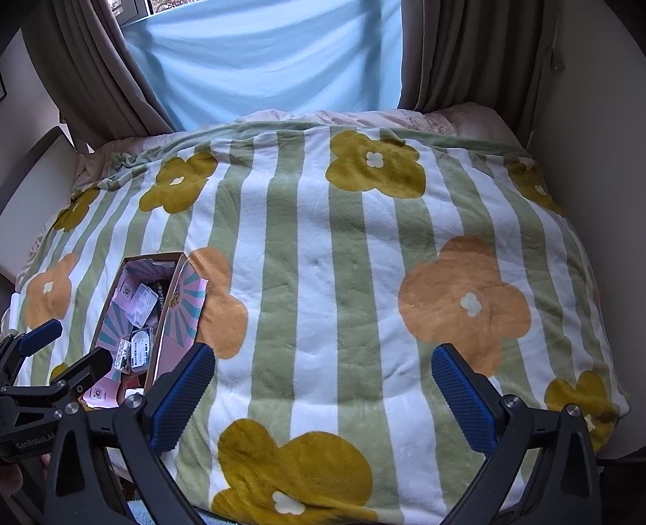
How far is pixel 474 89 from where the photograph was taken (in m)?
0.650

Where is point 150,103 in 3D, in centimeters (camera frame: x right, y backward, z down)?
(-71.6, -73.5, -67.5)

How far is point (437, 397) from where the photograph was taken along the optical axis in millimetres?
333

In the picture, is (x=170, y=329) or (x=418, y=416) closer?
(x=418, y=416)

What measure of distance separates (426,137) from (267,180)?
18.40 inches

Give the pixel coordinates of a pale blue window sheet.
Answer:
(270,56)

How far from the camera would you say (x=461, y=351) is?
0.368 metres

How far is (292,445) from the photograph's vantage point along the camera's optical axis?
294 millimetres

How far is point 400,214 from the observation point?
49.7cm

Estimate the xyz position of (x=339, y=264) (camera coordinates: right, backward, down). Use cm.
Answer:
(3.2, -48.7, 0.4)

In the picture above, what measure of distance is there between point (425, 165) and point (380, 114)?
29.2cm

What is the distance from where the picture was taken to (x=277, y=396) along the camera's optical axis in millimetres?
368

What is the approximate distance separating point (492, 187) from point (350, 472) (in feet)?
2.035

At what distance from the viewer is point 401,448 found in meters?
0.273

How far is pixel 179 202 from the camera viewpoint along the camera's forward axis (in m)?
0.584

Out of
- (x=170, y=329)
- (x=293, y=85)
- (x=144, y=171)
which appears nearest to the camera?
(x=170, y=329)

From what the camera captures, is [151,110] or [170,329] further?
[151,110]

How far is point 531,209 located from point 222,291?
0.694m

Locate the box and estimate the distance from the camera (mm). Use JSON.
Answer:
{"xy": [187, 309], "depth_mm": 413}
